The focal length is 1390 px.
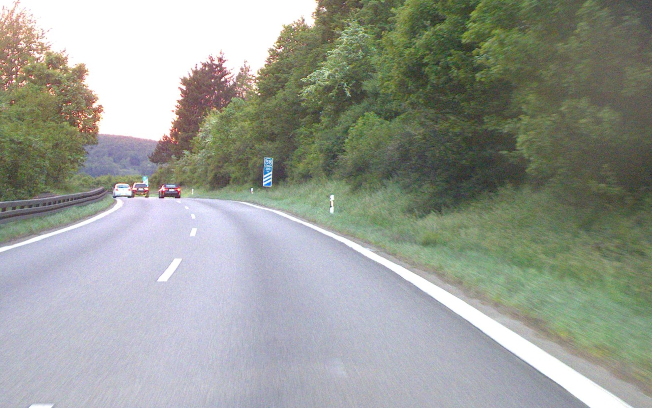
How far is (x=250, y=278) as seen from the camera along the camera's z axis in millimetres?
21199

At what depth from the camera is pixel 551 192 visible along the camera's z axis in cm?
3020

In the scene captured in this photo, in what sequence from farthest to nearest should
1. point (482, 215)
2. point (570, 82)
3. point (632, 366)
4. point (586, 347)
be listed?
point (482, 215) > point (570, 82) > point (586, 347) > point (632, 366)

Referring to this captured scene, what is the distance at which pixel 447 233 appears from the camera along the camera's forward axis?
102 ft

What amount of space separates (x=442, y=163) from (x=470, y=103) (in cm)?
243

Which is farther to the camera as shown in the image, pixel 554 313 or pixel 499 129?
pixel 499 129

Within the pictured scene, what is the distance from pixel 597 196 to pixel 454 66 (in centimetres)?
849

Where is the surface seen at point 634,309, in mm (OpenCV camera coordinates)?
(3221, 1099, 14583)

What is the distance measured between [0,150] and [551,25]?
3864 cm

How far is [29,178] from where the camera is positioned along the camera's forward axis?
69407 millimetres

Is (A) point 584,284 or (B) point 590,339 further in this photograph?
(A) point 584,284

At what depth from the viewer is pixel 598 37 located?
23.0 meters

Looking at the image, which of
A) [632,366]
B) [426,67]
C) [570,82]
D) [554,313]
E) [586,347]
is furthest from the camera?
[426,67]

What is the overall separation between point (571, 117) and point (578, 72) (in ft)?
13.3

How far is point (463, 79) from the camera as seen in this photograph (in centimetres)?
3732

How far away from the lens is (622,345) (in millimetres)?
12093

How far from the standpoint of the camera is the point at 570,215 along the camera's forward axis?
2950 cm

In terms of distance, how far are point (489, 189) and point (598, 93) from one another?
1060 centimetres

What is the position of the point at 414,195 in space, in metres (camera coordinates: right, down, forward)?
(3.08, -0.30, 48.74)

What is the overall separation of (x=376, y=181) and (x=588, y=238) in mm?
36448

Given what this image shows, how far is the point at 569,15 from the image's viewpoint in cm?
2446

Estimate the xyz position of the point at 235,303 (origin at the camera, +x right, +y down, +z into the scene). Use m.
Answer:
(-1.10, 1.21, 16.95)
